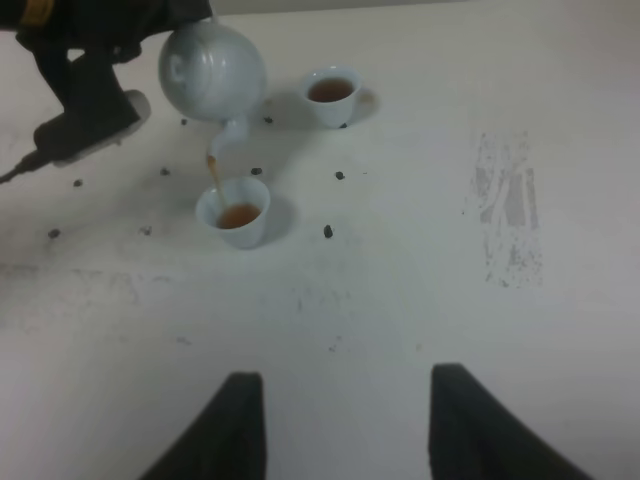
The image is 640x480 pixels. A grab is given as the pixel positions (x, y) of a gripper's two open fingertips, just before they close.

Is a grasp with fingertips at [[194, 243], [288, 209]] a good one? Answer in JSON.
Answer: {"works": true}

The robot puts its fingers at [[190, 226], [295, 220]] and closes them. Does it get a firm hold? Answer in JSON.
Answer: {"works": true}

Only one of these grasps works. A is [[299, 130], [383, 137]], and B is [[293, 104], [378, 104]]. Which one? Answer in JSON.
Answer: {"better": "B", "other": "slips"}

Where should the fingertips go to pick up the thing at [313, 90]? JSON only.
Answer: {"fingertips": [[294, 104], [375, 110]]}

